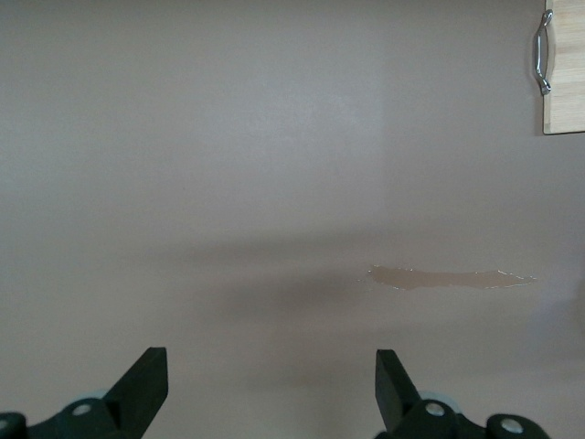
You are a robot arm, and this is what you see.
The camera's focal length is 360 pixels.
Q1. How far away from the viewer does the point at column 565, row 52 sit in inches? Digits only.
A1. 20.6

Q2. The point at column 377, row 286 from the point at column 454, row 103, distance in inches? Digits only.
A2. 12.3

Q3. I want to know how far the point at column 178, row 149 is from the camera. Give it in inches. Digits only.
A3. 21.7

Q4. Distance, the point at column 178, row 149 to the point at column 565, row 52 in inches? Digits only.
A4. 23.7

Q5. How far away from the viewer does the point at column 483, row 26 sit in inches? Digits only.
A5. 20.7

